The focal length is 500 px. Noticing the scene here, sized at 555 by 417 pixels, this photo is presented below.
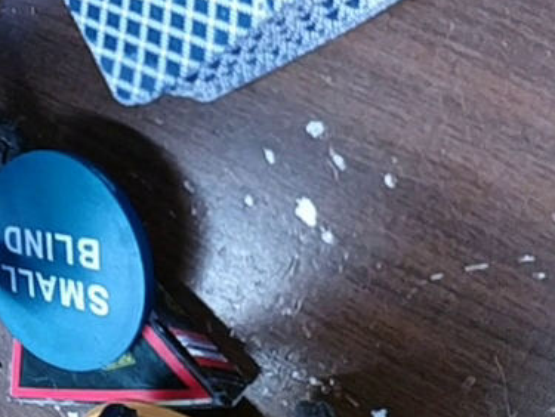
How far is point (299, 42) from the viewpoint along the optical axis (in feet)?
0.265

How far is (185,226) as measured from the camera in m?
0.102

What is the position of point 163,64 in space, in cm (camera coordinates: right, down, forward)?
(-1.7, -2.1, 7.0)

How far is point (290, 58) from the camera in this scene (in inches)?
3.41

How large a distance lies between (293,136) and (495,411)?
0.221ft

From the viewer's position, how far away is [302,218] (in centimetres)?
9.5

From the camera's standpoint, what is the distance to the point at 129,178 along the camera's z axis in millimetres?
105

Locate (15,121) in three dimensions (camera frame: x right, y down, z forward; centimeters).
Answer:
(-6.5, -2.1, 11.3)

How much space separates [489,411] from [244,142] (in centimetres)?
7.2

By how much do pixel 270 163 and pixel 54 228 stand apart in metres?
0.046

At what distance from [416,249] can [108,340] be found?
6.2cm

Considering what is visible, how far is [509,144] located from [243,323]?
0.202 feet

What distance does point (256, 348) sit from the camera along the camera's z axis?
0.333ft

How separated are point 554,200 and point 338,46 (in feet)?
0.158

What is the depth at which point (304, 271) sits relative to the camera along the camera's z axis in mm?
96

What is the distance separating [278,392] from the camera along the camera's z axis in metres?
0.102

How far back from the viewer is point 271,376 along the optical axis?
102 millimetres

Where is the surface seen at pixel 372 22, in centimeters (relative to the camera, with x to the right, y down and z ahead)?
(1.8, -3.3, 8.5)
